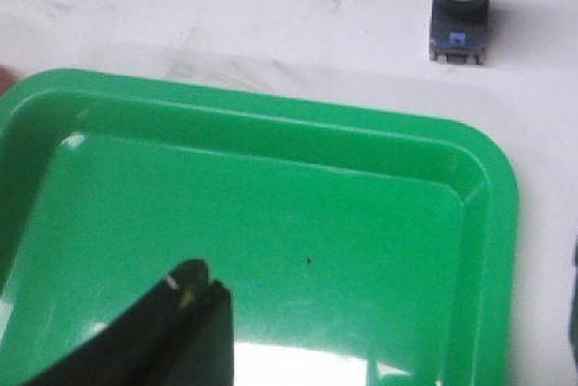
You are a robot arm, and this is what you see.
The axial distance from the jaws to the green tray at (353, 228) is 18.9 centimetres.
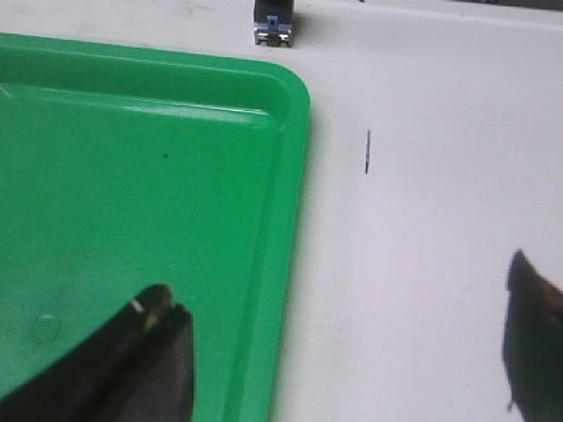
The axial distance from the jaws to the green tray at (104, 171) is 27.9 centimetres.
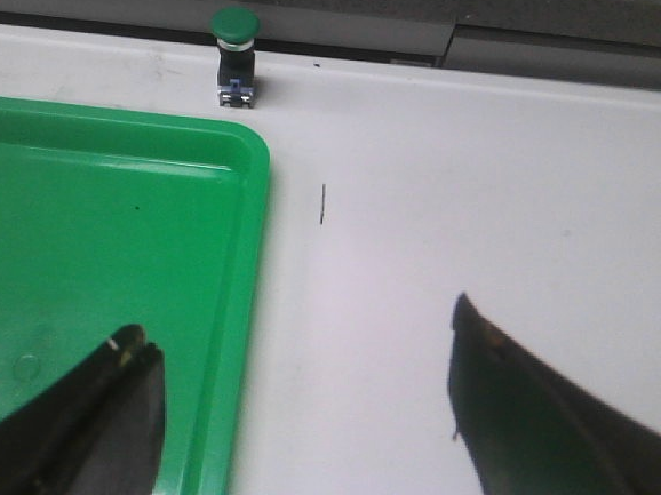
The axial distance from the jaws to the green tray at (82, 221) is 27.8 centimetres.
